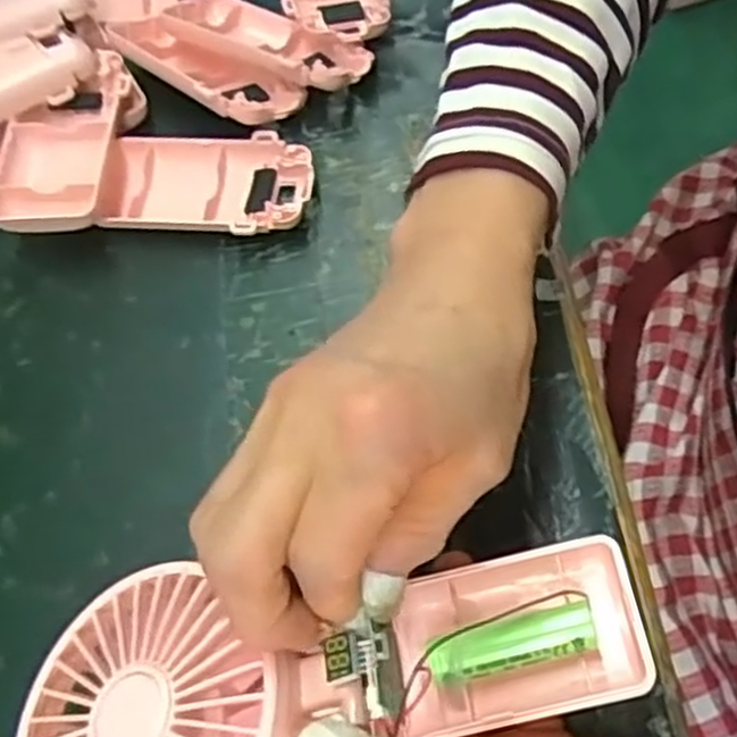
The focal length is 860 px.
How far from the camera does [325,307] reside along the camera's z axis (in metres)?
0.364

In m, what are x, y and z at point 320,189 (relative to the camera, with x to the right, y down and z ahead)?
(-0.020, -0.082, 0.387)

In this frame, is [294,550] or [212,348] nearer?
[294,550]

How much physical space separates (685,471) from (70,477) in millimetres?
251

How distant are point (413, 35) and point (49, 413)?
0.240 metres

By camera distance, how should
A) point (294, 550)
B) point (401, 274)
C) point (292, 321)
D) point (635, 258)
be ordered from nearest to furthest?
point (294, 550) < point (401, 274) < point (292, 321) < point (635, 258)

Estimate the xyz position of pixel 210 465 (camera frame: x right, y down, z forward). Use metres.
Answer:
(-0.059, 0.036, 0.343)

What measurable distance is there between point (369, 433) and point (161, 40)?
28.7 centimetres

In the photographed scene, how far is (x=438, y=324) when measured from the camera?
23.9 centimetres

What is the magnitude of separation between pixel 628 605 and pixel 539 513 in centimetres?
7.5

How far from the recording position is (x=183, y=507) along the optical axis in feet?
1.100

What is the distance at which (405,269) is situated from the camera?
0.266 metres

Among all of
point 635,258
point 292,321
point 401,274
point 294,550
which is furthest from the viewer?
point 635,258

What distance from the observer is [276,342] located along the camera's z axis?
0.362 metres

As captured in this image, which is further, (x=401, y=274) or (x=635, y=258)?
(x=635, y=258)

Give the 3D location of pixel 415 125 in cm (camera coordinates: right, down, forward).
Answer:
(2.3, -11.5, 39.7)

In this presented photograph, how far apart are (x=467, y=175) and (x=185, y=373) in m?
0.155

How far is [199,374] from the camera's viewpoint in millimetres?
359

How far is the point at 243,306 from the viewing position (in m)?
0.369

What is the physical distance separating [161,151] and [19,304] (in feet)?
0.299

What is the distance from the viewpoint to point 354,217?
0.380 m

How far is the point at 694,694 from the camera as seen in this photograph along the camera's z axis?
0.338m
